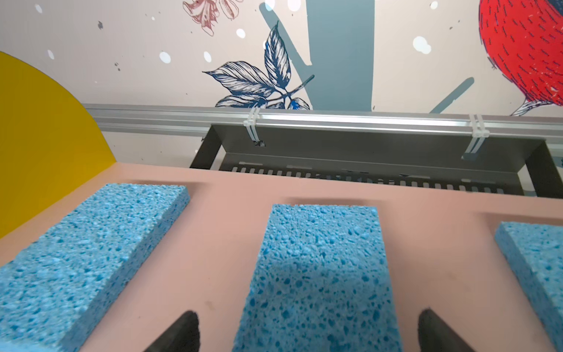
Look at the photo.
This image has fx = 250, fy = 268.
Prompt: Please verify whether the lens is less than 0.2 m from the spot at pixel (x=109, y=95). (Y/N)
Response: N.

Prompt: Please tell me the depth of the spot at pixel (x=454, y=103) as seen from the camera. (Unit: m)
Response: 0.305 m.

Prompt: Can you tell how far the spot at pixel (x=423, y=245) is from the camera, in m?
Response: 0.159 m.

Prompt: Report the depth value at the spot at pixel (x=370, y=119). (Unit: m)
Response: 0.297 m.

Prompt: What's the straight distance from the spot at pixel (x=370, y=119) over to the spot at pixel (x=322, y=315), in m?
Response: 0.243 m.

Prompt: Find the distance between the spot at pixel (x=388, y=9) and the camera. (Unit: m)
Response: 0.283 m.

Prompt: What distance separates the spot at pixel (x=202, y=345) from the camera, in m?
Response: 0.130 m.

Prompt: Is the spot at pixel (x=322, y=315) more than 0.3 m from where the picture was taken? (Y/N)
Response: N.

